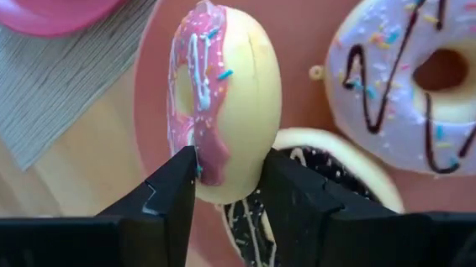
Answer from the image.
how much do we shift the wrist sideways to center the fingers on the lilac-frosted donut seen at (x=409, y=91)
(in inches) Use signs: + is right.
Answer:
2.8
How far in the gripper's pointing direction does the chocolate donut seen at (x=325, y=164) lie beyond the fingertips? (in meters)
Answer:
0.006
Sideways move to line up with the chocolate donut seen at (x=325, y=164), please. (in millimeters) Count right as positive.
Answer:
40
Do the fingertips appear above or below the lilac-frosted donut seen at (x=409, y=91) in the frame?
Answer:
below
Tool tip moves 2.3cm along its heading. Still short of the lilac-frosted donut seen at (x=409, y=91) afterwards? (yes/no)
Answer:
no
